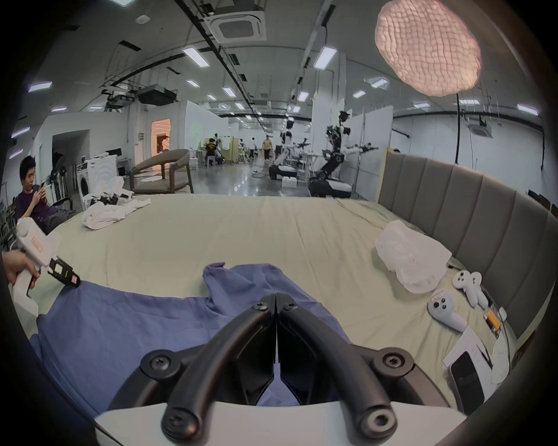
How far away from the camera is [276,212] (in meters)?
0.691

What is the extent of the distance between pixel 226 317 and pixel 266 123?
7.856 meters

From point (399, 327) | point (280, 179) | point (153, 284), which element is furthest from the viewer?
point (280, 179)

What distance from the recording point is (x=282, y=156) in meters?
3.832

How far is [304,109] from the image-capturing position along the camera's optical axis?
631.2 cm

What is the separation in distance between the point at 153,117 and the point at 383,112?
8.363 meters

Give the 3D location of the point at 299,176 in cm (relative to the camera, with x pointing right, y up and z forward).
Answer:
(52.9, 121.5, 418.7)

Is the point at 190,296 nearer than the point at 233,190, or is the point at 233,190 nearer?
the point at 190,296

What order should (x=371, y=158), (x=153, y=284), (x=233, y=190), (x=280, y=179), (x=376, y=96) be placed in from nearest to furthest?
(x=153, y=284) → (x=371, y=158) → (x=233, y=190) → (x=280, y=179) → (x=376, y=96)

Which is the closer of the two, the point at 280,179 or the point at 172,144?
the point at 280,179

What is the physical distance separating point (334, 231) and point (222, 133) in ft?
25.618

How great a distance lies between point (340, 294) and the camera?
0.989ft

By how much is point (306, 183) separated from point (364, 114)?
204.3cm

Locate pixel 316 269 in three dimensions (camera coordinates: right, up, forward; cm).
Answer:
(8.9, -10.8, 37.5)

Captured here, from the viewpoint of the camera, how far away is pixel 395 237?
0.386 m

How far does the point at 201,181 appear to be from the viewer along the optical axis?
387.6 centimetres

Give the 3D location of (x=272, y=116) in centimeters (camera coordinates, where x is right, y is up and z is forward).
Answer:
(-31.7, 477.3, 640.8)

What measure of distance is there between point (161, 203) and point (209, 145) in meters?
6.510

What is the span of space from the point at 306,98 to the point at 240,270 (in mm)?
7931

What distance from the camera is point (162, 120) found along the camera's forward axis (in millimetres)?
5023

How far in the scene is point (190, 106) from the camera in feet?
16.631

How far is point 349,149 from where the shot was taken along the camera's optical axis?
7.095ft

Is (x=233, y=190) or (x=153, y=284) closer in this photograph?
(x=153, y=284)
